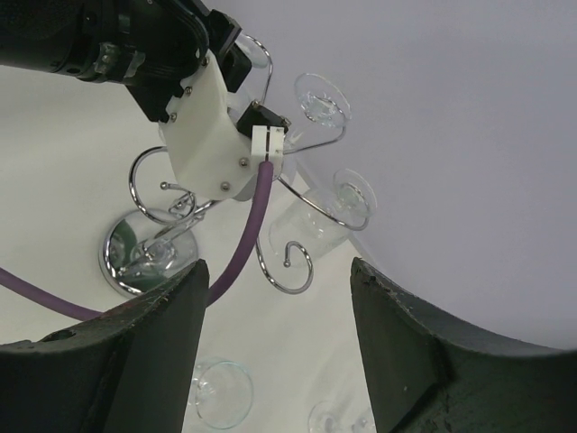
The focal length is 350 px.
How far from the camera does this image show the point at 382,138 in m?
0.66

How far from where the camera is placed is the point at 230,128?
18.2cm

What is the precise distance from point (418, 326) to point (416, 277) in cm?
73.6

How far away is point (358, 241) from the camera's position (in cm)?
80.9

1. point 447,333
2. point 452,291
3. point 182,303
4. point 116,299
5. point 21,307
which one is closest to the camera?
point 447,333

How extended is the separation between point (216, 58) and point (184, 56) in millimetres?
20

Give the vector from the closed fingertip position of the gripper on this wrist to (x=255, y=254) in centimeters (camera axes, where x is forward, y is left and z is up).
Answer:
(50.4, 5.7, -4.5)

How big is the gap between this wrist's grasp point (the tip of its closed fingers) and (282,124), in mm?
82

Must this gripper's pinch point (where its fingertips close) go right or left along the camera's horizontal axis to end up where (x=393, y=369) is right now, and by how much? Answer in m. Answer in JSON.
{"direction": "right", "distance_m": 0.031}

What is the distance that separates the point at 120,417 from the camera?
2.75 inches

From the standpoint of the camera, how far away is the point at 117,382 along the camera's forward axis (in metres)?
0.07

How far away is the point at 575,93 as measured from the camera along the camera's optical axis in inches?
17.98

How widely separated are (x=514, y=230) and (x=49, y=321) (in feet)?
2.34

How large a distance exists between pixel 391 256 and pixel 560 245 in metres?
0.31

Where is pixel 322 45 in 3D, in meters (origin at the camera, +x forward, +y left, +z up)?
(0.642, -0.062, 0.318)

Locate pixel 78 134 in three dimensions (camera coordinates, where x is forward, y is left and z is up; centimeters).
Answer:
(56.7, 34.0, 13.7)

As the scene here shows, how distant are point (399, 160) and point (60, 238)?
57.2 centimetres

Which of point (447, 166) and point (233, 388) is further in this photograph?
point (447, 166)

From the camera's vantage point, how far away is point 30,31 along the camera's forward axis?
5.70 inches

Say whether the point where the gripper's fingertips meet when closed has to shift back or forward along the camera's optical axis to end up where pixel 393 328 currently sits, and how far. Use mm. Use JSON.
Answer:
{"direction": "back", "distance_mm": 59}

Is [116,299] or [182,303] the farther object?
[116,299]

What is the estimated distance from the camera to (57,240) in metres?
0.50

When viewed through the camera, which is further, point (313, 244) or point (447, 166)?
point (313, 244)

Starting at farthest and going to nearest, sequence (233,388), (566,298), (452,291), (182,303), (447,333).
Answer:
(452,291), (566,298), (233,388), (182,303), (447,333)

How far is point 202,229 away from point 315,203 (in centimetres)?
26.7

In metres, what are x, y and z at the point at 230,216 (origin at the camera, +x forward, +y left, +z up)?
(0.655, 0.107, 0.005)

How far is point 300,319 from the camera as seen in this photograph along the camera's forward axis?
650 mm
